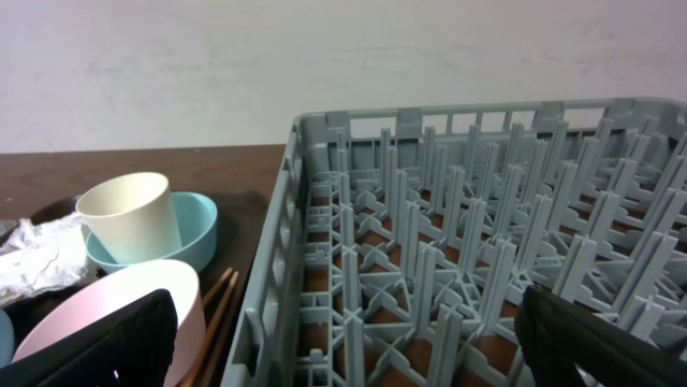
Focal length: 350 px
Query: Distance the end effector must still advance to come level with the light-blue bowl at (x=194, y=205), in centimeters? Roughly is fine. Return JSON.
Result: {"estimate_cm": 26}
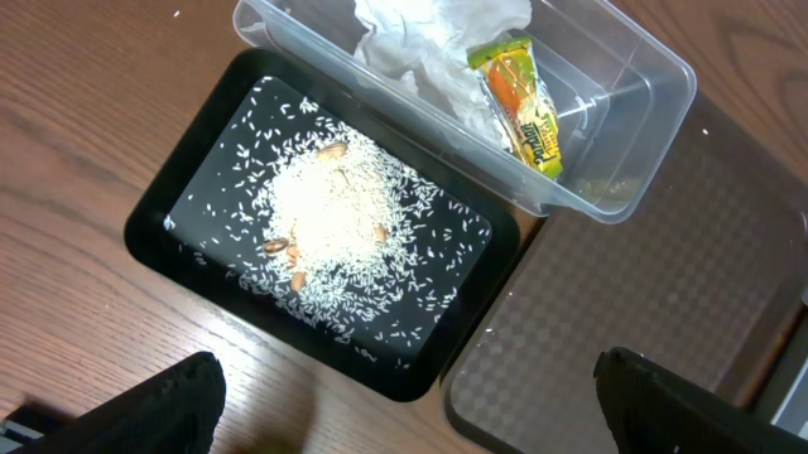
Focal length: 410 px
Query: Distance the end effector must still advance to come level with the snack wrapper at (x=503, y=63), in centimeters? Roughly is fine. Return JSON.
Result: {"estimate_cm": 28}
